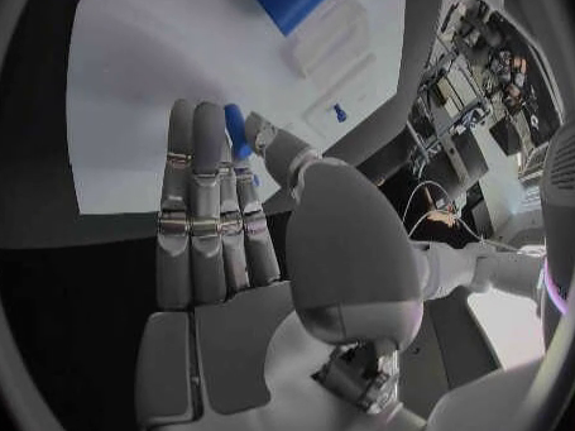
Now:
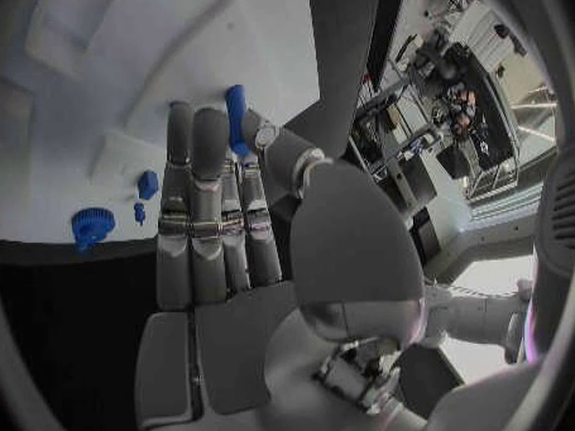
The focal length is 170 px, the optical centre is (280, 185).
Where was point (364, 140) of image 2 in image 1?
[417, 116]
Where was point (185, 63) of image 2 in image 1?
[344, 80]
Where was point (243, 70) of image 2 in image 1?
[365, 82]
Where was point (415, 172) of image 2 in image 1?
[467, 147]
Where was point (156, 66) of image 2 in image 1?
[332, 81]
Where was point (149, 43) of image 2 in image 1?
[335, 69]
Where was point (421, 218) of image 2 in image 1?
[475, 197]
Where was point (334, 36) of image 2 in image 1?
[409, 55]
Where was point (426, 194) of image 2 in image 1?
[478, 169]
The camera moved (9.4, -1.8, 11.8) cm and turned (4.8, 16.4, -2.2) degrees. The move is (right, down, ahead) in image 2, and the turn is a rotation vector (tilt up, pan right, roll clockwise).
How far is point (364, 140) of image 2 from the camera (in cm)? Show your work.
Same point in image 1: (417, 116)
Lens distortion: too large to triangulate
Depth ≈ 118.9 cm
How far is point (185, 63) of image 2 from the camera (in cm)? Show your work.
Same point in image 1: (344, 80)
Lens distortion: too large to triangulate
Depth ≈ 9.8 cm
